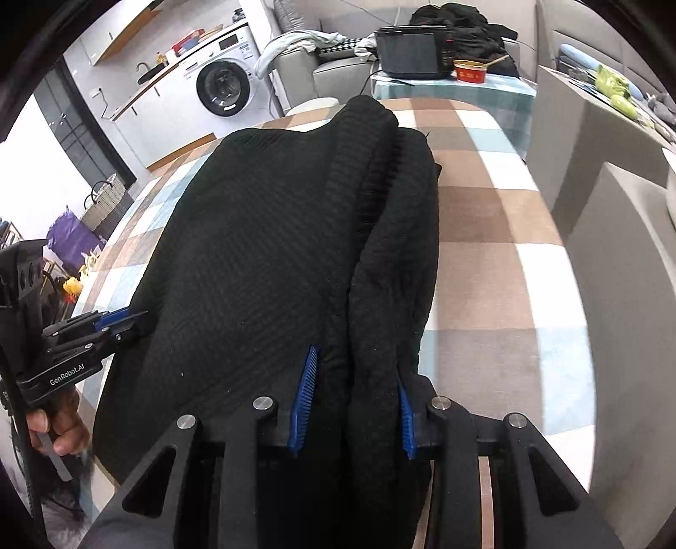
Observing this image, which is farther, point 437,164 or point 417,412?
point 437,164

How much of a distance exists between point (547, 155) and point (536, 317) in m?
0.693

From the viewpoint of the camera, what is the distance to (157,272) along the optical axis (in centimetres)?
19.5

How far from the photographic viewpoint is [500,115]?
664 mm

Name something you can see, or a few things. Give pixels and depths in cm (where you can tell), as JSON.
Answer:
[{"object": "grey counter", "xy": [612, 253]}, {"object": "garment", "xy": [253, 253], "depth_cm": 17.7}, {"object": "tablecloth", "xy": [499, 262], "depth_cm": 16.3}]

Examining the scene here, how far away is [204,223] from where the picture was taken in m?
0.210

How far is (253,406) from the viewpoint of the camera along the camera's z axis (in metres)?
0.073

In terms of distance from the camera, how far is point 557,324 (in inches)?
5.10

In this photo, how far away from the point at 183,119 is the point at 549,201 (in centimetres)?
283.8

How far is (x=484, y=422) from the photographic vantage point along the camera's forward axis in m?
0.066

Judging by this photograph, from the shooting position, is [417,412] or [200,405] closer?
[417,412]

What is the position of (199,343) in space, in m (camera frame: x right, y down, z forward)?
(-0.099, 0.036, 0.146)

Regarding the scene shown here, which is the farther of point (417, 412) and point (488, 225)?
point (488, 225)

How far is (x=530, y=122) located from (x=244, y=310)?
1.101 metres

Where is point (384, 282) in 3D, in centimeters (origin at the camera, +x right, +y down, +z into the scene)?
(1.7, -0.3, 12.0)

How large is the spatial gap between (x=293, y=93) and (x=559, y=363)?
1855 millimetres

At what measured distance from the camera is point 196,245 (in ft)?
0.648

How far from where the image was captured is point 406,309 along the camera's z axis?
126mm
